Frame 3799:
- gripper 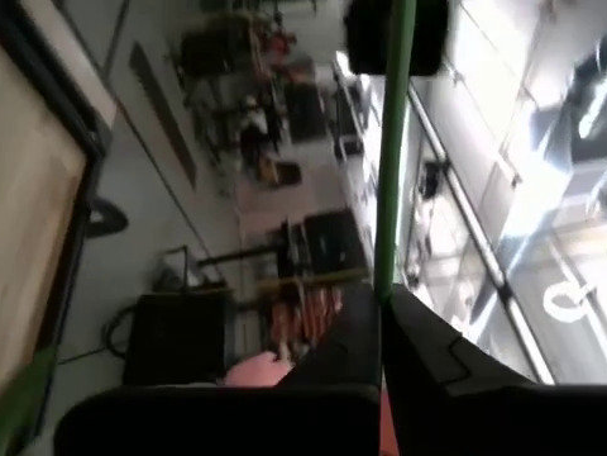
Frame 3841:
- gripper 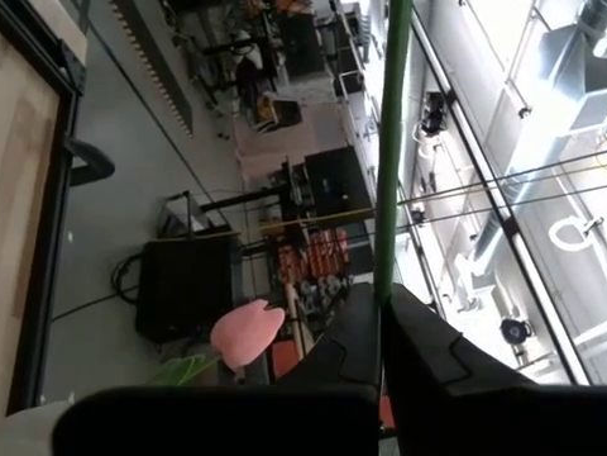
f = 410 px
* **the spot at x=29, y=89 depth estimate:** 58 cm.
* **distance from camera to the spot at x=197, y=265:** 237 cm.
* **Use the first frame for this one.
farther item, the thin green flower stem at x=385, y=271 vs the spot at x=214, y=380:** The spot at x=214, y=380.
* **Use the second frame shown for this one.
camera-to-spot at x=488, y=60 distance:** 364 cm.
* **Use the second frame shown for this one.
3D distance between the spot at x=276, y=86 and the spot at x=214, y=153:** 111 cm.
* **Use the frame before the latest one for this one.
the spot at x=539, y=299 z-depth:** 319 cm.
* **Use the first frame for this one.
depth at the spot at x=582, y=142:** 222 cm.
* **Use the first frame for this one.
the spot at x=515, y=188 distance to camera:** 346 cm.
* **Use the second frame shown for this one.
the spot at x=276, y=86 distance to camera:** 486 cm.
